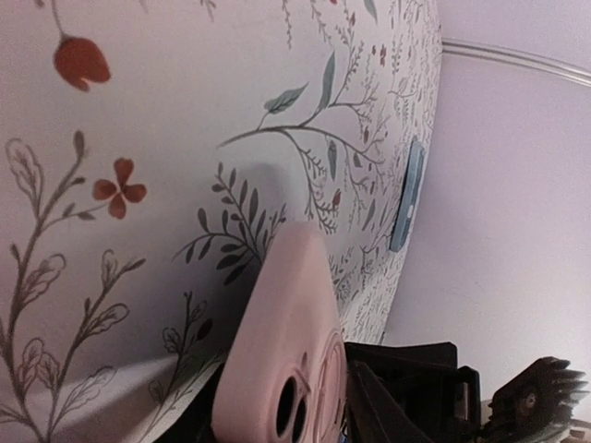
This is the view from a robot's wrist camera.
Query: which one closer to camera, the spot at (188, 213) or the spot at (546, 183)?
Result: the spot at (188, 213)
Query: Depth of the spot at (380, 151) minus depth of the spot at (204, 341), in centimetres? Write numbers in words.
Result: fourteen centimetres
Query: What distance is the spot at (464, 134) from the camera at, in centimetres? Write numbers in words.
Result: sixty-two centimetres
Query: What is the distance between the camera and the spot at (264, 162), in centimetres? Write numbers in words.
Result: ten centimetres
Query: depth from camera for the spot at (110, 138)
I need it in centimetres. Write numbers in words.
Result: five centimetres
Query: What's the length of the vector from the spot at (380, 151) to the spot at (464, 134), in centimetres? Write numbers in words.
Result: fifty-one centimetres
